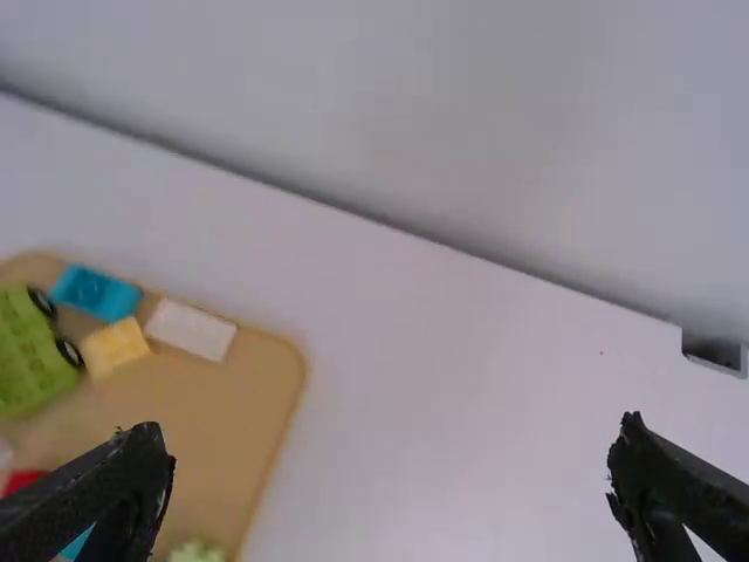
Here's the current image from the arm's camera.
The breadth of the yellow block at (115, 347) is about 4.4 cm.
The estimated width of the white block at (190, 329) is 3.4 cm.
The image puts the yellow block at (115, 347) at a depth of 34.0 cm.
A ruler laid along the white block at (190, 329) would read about 6.6 cm.
